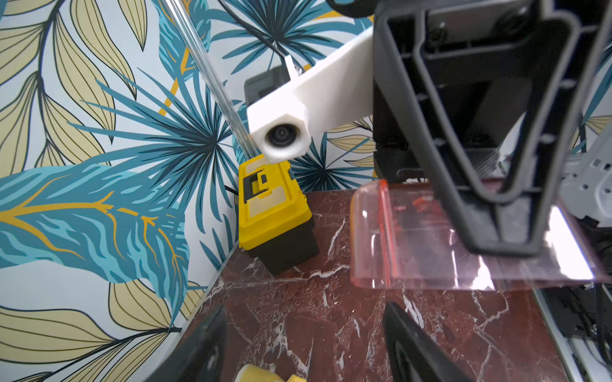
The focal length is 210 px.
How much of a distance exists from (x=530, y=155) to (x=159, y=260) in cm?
66.6

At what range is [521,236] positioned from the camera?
0.05 metres

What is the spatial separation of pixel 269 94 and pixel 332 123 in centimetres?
4.0

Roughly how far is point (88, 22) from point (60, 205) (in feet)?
1.18

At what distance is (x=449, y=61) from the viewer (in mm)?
74

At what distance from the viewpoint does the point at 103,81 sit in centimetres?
46.3

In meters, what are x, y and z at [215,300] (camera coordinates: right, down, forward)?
(-0.241, 0.281, 0.576)

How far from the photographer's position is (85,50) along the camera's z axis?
439 millimetres

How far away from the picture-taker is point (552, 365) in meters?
0.30

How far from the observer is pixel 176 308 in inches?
22.14

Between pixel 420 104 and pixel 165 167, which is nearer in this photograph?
pixel 420 104

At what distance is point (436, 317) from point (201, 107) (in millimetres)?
789

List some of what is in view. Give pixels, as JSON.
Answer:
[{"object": "tray", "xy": [414, 238]}]

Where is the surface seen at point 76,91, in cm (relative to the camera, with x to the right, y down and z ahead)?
(-45.5, -18.2, 42.3)

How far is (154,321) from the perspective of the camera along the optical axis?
0.52m

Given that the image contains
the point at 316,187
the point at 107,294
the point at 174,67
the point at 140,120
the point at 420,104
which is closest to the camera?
the point at 420,104

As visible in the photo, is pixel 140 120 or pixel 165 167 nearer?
pixel 140 120

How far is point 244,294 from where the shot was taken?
0.56 meters
